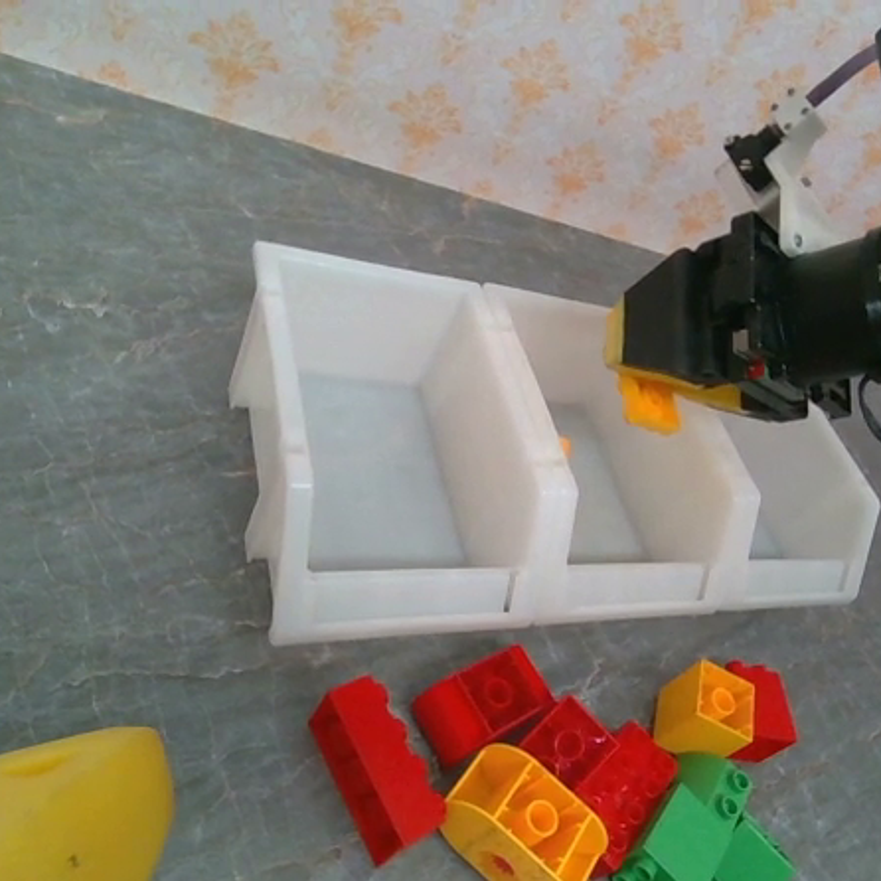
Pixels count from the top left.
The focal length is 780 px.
What's the left-right and up-down distance between where the gripper is pointing and the green brick seen at (755, 870) in cm?
Answer:
right by 9.5 cm, down by 23.5 cm
How far should the hand move laterally to line up with the red lego seen at (378, 771) in cm?
Answer:
left by 6.1 cm
According to the camera on the gripper, do we move up or down to point at the red lego seen at (378, 771)?
Answer:
down
